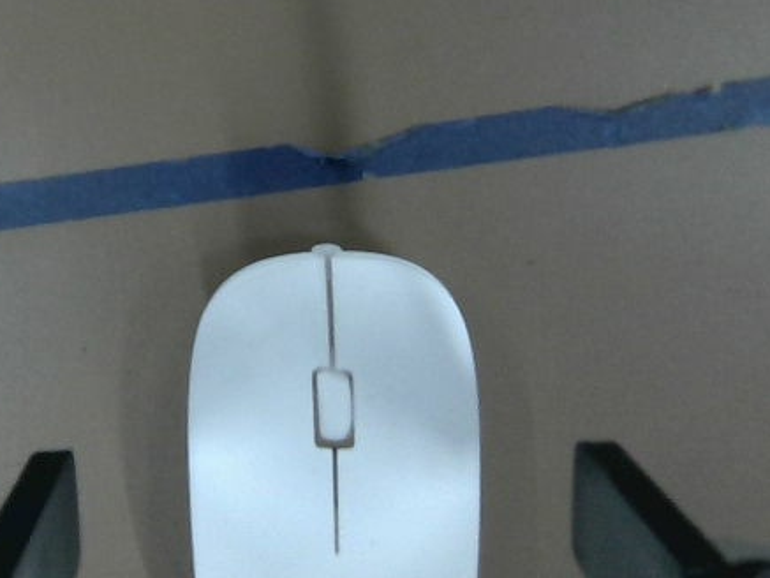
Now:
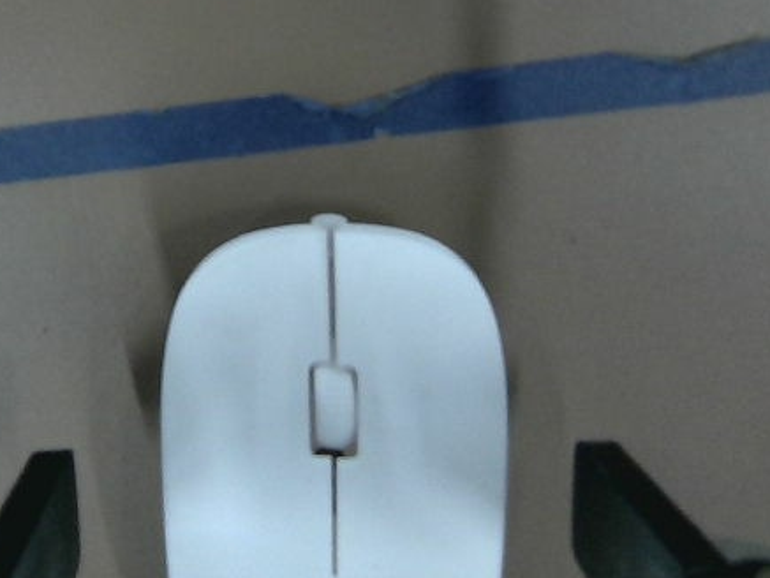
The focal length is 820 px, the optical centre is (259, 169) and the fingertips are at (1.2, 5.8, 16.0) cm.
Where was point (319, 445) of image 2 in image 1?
[321, 439]
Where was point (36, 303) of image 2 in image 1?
[77, 326]
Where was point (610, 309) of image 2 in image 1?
[564, 320]
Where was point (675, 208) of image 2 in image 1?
[614, 234]
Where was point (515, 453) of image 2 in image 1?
[490, 450]
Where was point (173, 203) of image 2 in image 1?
[196, 238]
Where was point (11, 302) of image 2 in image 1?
[55, 325]
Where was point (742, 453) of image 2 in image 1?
[685, 445]
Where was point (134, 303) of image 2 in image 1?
[162, 324]
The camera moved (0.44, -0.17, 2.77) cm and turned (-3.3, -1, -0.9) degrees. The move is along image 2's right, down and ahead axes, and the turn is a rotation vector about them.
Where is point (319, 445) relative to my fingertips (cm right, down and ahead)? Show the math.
Match in image 1: (321, 439)
Lens distortion: small
Corrected for the turn = (321, 439) rotated by (3.3, 1, 0.9) degrees = (330, 389)
Parallax in y = 389 - 445 = -56 px
Pixels from centre = 389 - 169 = 220 px
Depth = (focal length * move down - pixels from centre * move ahead) / parallax = (820 * (-0.17) - 220 * 2.77) / (-56) = (-139.4 - 609.4) / (-56) = -748.8 / (-56) = 13.4 cm
Right of the camera = (x - centre x) * depth / focal length = (319 - 259) * 13.4 / 820 = 1.0 cm
Down from the camera = (y - centre y) * depth / focal length = (445 - 169) * 13.4 / 820 = 4.5 cm
From the fingertips = (right, down, depth) - fingertips = (1.0, 4.5, 13.4) - (1.2, 5.8, 16.0) = (-0.2, -1.3, -2.6) cm
Between the fingers? maybe
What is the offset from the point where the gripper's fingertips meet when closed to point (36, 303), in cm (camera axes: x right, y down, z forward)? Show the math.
Match in image 1: (77, 326)
Lens distortion: small
Corrected for the turn = (77, 326) rotated by (3.3, 1, 0.9) degrees = (92, 274)
Parallax in x = 92 - 36 = 56 px
Pixels from centre = 92 - 259 = -167 px
Depth = (focal length * move right - pixels from centre * move ahead) / parallax = (820 * 0.44 - (-167) * 2.77) / 56 = (360.8 - (-462.59)) / 56 = 823.39 / 56 = 14.7 cm
Right of the camera = (x - centre x) * depth / focal length = (36 - 259) * 14.7 / 820 = -4.0 cm
Down from the camera = (y - centre y) * depth / focal length = (303 - 169) * 14.7 / 820 = 2.4 cm
From the fingertips = (right, down, depth) - fingertips = (-4.0, 2.4, 14.7) - (1.2, 5.8, 16.0) = (-5.2, -3.4, -1.3) cm
Between the fingers? no
